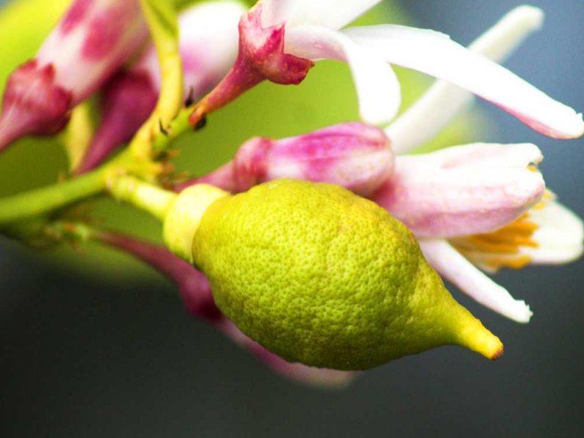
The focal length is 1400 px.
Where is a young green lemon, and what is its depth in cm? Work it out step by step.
Position in the image: (320, 275)
Edges: (167, 209), (500, 350)
Span in the image = √((500 − 167)² + (350 − 209)²) = 362 px
Actual span ≈ 2.7 cm
Distance = focal length × actual span / span in the image = 1400 × 2.7 / 362 = 10.4 cm
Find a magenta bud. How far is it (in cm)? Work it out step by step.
Position in the image: (312, 161)
Edges: (181, 186), (392, 153)
Span in the image = √((392 − 181)² + (186 − 153)²) = 214 px
Actual span ≈ 1.8 cm
Distance = focal length × actual span / span in the image = 1400 × 1.8 / 214 = 11.8 cm
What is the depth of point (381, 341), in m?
0.105
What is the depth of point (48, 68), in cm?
12.8
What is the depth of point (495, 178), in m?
0.116
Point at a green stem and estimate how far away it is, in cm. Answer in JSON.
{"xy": [142, 195], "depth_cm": 11.9}
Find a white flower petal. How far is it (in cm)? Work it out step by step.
Position in the image: (471, 74)
Edges: (349, 29), (582, 129)
Span in the image = √((582 − 349)² + (129 − 29)²) = 254 px
Actual span ≈ 2.0 cm
Distance = focal length × actual span / span in the image = 1400 × 2.0 / 254 = 11.0 cm
